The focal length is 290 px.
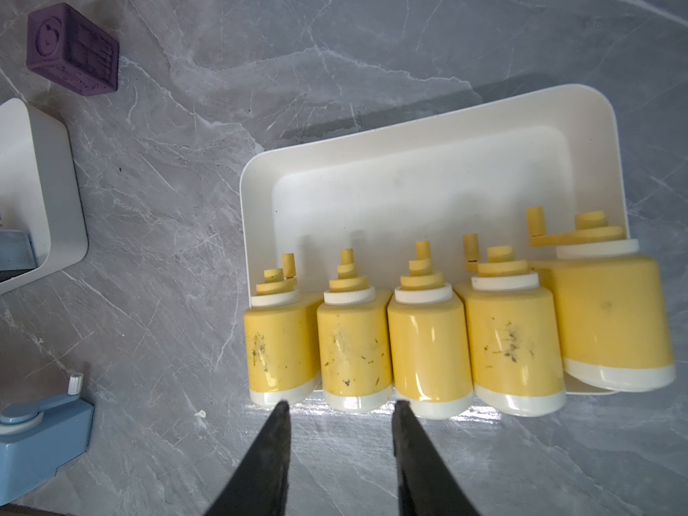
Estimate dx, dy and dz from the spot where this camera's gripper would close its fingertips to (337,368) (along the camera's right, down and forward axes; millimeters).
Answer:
(-4, 14, 83)

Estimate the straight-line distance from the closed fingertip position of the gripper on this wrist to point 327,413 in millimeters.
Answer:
198

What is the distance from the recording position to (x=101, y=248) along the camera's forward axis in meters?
0.35

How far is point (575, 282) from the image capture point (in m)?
0.15

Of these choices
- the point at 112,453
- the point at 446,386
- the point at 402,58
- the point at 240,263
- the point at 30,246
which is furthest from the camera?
the point at 30,246

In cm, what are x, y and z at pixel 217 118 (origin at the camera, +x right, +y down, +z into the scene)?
(-13.4, -13.9, 30.4)

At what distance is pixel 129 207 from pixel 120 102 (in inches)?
4.66

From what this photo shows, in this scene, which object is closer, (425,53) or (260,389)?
(260,389)

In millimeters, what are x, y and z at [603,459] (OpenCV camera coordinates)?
(192, 139, 218)

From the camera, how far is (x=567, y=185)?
221mm

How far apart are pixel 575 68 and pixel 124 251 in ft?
1.54

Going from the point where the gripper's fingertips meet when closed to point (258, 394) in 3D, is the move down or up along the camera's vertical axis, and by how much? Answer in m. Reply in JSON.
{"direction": "down", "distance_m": 0.035}

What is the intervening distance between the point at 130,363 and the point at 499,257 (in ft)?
1.28

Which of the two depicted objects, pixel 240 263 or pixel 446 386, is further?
pixel 240 263

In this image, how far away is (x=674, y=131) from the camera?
0.20 metres

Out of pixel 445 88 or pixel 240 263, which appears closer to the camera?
pixel 445 88

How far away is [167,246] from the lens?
1.052 feet

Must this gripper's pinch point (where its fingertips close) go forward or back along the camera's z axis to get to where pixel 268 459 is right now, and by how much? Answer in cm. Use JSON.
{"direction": "back", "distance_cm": 2.5}

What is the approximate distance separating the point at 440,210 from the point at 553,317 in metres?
0.11

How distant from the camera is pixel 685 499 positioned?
20.6cm

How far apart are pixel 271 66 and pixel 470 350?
297 millimetres

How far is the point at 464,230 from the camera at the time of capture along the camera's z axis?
239 mm

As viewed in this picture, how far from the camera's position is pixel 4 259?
0.34m

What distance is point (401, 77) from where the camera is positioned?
0.835 ft

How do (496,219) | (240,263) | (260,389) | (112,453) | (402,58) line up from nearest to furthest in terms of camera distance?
1. (260,389)
2. (496,219)
3. (402,58)
4. (240,263)
5. (112,453)

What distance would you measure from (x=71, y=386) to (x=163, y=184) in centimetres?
24.4

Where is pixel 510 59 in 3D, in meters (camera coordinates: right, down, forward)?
(0.135, -0.150, 0.232)
